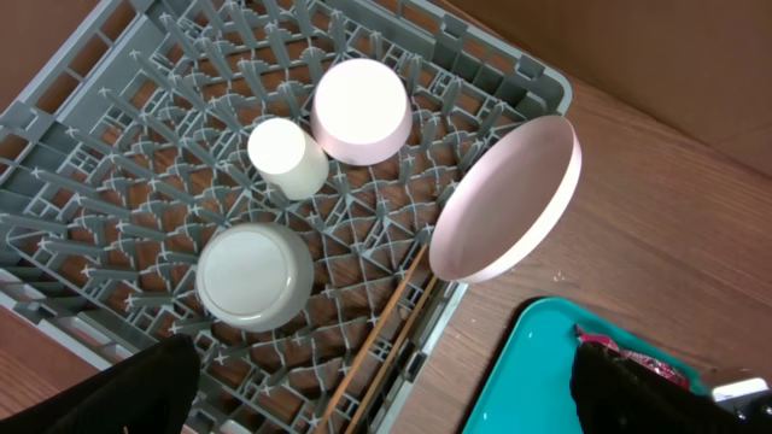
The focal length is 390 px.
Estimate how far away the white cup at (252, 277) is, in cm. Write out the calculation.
True span ≈ 11.2 cm
Edges: (196, 277), (313, 277)
Span in pixels = 313 - 196 = 117 px
Distance = focal length × true span / span in pixels = 390 × 11.2 / 117 = 37.3 cm
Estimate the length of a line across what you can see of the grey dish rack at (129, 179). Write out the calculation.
True span ≈ 44.9 cm
Edges: (77, 29), (398, 282)
Span in pixels = √((398 - 77)² + (282 - 29)²) = 409 px
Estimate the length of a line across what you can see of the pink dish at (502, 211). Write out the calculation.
True span ≈ 17.0 cm
Edges: (439, 278), (573, 130)
Span in pixels = √((573 - 439)² + (278 - 130)²) = 200 px
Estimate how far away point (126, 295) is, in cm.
45.3
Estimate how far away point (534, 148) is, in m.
0.383
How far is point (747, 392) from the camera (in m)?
0.304
